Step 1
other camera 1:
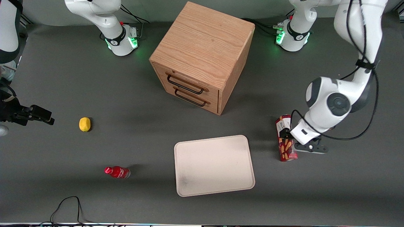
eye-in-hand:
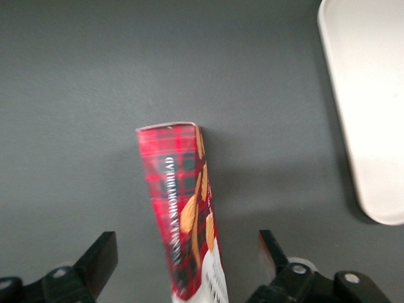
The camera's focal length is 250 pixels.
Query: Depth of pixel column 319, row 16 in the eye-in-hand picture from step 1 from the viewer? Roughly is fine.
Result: About 10 in.
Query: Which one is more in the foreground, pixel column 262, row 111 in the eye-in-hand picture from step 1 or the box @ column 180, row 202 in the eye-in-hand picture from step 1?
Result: The box @ column 180, row 202 in the eye-in-hand picture from step 1.
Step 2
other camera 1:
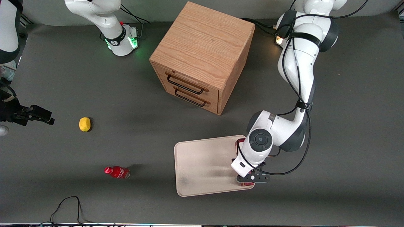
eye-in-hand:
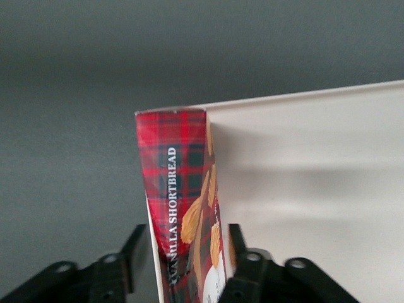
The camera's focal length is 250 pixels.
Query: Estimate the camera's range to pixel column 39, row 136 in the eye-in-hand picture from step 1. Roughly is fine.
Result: About 10 in.
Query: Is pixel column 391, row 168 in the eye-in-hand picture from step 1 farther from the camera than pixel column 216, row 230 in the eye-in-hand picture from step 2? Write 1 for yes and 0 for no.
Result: 1
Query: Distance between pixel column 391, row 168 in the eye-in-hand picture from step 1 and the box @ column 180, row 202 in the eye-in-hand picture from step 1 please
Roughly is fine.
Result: About 10 in.
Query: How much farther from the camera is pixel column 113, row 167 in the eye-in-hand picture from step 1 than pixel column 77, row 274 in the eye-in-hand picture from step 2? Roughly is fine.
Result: 6 in.
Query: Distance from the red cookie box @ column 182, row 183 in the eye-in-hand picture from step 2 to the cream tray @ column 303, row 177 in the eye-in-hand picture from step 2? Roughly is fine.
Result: About 6 in.
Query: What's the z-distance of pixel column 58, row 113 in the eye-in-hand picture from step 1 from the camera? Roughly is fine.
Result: About 10 in.
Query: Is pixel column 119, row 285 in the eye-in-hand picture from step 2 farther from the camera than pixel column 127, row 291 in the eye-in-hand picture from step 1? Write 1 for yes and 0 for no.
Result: 0
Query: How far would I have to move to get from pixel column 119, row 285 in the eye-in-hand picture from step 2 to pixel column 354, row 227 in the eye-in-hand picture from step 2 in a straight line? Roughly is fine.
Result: About 9 in.
